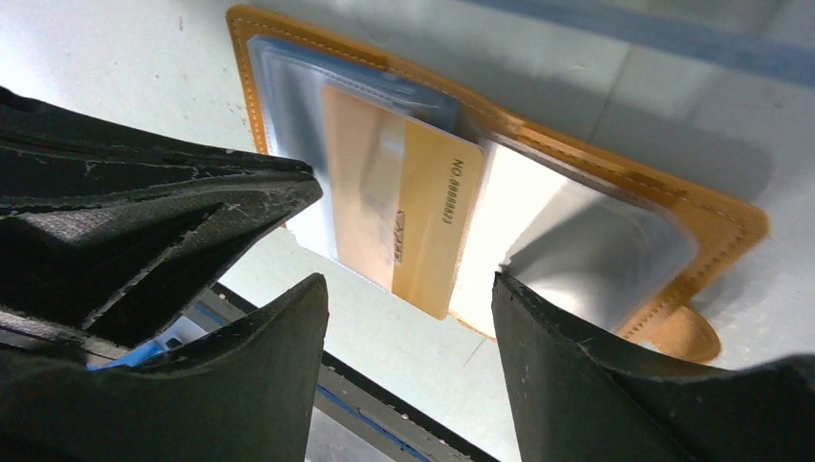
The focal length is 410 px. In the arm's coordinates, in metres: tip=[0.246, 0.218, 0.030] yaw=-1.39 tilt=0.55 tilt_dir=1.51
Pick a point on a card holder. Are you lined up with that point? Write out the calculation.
Card holder: pixel (720, 225)
Where the gripper would land: (420, 265)
Offset right in the picture: about 0.077 m
Offset up in the picture: about 0.048 m
Picture right, in the arm's axes = (cos(yaw), sin(yaw)) = (cos(-1.39), sin(-1.39)) = (0.180, -0.984)
Picture up, in the arm's axes = (-sin(yaw), cos(yaw)) = (0.984, 0.180)
Move = offset right * picture right + offset up * picture up = 0.077 * (0.180, -0.984) + 0.048 * (0.984, 0.180) = (0.061, -0.067) m
Goal = tip + move = (0.246, 0.218) + (0.061, -0.067) = (0.307, 0.151) m
Length of the move = sqrt(0.061^2 + (-0.067)^2) = 0.091 m
Lined up (within 0.02 m)? 0.091 >= 0.02, so no
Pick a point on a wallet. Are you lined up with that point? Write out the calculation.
Wallet: pixel (471, 194)
Where the gripper would land: (420, 265)
Offset right in the picture: about 0.016 m
Offset up in the picture: about 0.040 m
Picture right, in the arm's axes = (cos(yaw), sin(yaw)) = (cos(-1.39), sin(-1.39)) = (0.180, -0.984)
Picture up, in the arm's axes = (-sin(yaw), cos(yaw)) = (0.984, 0.180)
Move = offset right * picture right + offset up * picture up = 0.016 * (0.180, -0.984) + 0.040 * (0.984, 0.180) = (0.042, -0.009) m
Goal = tip + move = (0.246, 0.218) + (0.042, -0.009) = (0.288, 0.209) m
Length of the move = sqrt(0.042^2 + (-0.009)^2) = 0.043 m
Lined up (within 0.02 m)? 0.043 >= 0.02, so no
